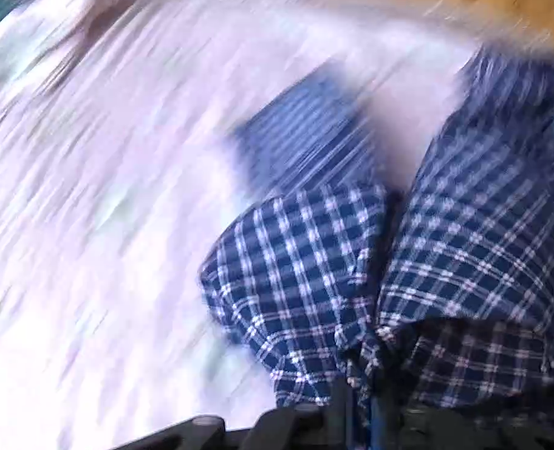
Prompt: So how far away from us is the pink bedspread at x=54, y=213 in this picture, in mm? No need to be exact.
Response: 281

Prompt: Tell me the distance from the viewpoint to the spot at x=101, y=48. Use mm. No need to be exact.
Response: 401

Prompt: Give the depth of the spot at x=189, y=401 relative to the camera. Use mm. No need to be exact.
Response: 217

